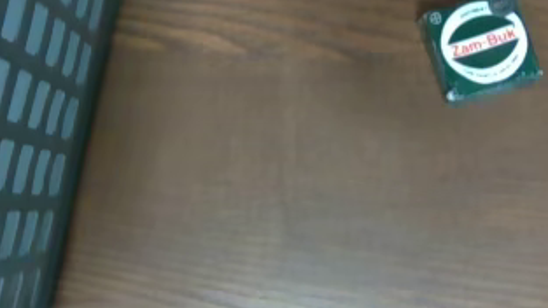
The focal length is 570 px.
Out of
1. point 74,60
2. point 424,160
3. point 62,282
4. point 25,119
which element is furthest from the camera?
point 62,282

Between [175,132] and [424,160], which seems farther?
[175,132]

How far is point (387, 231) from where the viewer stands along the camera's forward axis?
1.248 feet

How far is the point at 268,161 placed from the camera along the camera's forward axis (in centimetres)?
39.8

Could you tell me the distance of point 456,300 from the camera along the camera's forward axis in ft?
1.207

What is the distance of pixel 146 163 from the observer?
411mm

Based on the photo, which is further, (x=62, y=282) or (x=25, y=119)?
(x=62, y=282)

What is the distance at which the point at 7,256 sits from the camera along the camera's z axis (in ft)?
1.049

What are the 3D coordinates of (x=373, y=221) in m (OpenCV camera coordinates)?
(0.069, 0.046, 0.383)

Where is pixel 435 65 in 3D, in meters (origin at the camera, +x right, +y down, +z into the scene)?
(0.109, -0.060, 0.377)

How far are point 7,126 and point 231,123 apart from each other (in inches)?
5.99

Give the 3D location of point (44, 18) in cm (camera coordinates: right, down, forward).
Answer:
(-12.0, -7.1, 31.0)

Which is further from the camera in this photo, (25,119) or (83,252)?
(83,252)

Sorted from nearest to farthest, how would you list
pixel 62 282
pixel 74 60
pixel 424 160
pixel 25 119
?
pixel 25 119
pixel 74 60
pixel 424 160
pixel 62 282

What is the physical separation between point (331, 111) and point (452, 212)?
0.354 feet

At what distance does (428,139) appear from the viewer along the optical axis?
384 millimetres

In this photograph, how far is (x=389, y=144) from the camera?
0.388 m

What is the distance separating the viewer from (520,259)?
36.5cm

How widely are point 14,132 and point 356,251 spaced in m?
0.218

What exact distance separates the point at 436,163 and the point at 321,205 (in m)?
0.084

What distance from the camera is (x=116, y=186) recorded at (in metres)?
0.412

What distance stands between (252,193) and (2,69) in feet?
0.582

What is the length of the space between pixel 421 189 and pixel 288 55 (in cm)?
13.3
